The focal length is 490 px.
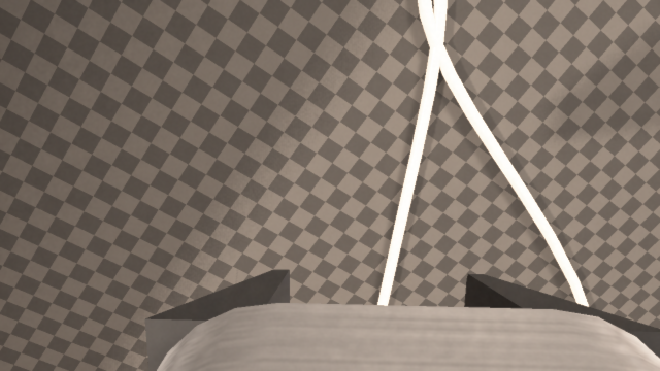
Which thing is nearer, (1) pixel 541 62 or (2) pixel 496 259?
(1) pixel 541 62

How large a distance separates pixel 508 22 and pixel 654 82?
0.076 meters

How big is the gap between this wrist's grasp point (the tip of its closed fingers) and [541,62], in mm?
137

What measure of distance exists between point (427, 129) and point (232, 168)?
0.084 meters

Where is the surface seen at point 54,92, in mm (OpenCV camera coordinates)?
(-103, -35, 185)

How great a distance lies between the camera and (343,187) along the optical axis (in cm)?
21.7

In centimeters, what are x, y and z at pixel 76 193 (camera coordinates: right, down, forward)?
(-10.4, 0.3, 20.3)

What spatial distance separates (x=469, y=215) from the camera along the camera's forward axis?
0.232 m

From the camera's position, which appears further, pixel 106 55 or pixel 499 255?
pixel 499 255

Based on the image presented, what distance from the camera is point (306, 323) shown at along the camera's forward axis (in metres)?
0.058

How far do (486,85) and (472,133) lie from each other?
0.021 m

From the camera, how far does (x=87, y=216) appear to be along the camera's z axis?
8.16 inches

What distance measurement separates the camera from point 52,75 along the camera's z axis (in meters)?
0.183

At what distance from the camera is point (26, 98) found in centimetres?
18.5

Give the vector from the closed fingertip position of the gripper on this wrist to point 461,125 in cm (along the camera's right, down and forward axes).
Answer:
(4.5, -5.5, 8.8)

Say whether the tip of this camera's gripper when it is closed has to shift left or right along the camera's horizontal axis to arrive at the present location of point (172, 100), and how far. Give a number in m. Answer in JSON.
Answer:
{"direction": "left", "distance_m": 0.073}

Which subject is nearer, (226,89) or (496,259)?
(226,89)

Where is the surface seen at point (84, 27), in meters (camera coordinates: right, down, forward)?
(-0.088, -0.057, 0.177)

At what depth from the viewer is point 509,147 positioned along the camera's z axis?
8.64 inches

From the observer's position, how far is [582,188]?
0.233m

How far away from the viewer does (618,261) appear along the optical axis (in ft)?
0.836

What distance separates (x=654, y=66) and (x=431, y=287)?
139mm

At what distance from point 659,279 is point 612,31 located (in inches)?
5.61

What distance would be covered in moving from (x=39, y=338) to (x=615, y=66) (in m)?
0.284

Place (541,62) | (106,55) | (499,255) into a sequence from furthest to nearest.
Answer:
1. (499,255)
2. (541,62)
3. (106,55)

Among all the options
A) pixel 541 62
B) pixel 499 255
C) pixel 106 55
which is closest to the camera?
pixel 106 55
